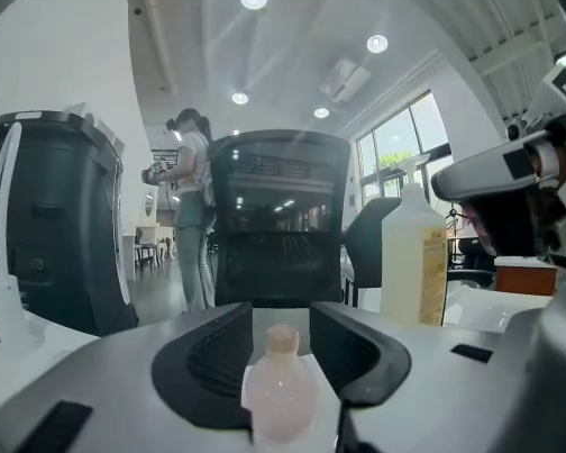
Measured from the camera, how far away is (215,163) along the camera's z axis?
533 millimetres

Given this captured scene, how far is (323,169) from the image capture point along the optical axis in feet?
1.73

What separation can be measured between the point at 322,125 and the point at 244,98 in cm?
319.5

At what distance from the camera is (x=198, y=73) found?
4.05 metres

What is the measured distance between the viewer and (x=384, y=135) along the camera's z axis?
15.918 ft

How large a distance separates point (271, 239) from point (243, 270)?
15.6cm

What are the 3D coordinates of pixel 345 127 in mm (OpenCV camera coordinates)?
(2386, -3799, 5726)

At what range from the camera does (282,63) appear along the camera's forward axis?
3799 mm

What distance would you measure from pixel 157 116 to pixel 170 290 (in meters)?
6.51

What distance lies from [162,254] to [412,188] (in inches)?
163.74

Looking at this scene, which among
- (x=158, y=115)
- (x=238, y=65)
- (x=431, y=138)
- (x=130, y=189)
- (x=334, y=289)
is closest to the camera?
(x=334, y=289)

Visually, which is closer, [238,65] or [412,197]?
[412,197]

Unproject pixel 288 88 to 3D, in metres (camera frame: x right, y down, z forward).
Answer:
(0.140, -4.544, 4.642)

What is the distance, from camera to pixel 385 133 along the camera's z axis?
480.4 centimetres

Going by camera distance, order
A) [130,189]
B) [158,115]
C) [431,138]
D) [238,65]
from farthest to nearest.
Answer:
1. [158,115]
2. [238,65]
3. [431,138]
4. [130,189]

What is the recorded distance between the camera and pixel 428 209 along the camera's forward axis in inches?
7.88

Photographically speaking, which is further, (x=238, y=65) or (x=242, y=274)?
(x=238, y=65)

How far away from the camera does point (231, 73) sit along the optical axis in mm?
4214

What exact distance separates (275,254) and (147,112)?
7.41m

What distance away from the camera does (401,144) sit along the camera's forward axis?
4.26 meters

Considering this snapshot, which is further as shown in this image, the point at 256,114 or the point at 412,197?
the point at 256,114

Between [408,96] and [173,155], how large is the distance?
787.4 centimetres

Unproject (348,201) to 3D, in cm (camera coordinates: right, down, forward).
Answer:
(269.4, -100.7, 665.7)
